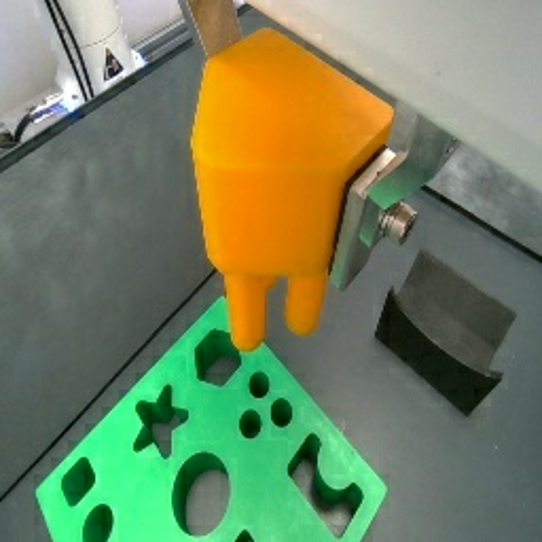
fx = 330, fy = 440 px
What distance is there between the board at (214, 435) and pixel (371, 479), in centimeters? About 14.8 centimeters.
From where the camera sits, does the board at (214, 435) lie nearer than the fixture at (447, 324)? Yes.
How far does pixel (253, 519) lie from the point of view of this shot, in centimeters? About 28.6 centimeters.
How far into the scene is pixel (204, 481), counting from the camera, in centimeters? About 34.4 centimeters.
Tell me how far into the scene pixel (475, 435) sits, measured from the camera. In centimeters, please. About 35.7 centimeters.
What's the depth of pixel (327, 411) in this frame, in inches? About 14.8 inches.
